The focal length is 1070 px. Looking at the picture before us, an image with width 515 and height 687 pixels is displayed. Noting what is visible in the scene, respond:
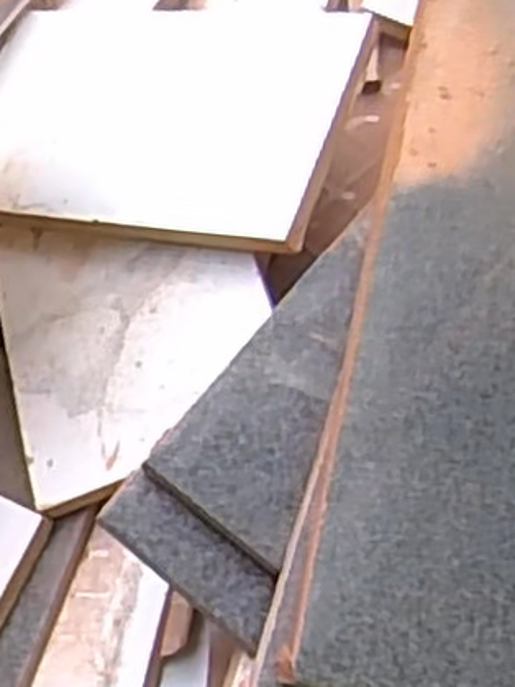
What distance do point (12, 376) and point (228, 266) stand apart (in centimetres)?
8.2

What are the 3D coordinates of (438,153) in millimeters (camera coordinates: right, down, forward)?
(55, -58, 333)

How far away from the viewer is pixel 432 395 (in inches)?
11.62

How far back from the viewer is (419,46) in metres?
0.352

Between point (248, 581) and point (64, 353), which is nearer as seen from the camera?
point (248, 581)

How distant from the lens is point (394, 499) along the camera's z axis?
0.913 ft

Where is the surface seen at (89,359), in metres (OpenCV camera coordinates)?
(-0.055, 0.006, 0.345)

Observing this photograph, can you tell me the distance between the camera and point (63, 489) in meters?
0.329

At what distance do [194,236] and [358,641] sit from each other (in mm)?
144

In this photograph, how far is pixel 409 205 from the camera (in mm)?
323

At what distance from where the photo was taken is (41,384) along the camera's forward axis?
1.138ft

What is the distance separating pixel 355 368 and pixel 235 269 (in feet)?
0.227

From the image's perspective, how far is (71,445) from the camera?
1.096 feet

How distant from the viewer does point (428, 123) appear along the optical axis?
1.105ft

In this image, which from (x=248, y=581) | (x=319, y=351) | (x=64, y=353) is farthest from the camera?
(x=64, y=353)

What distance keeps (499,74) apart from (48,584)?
0.219 metres

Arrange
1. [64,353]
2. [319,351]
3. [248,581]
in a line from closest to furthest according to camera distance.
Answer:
[248,581] < [319,351] < [64,353]

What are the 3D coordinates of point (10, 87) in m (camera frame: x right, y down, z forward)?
(-0.093, -0.096, 0.404)

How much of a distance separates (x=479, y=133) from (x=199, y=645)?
18.2 cm

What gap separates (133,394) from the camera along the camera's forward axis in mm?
335

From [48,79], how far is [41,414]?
0.445 ft

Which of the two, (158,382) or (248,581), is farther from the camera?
(158,382)

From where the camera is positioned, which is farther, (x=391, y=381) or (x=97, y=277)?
(x=97, y=277)
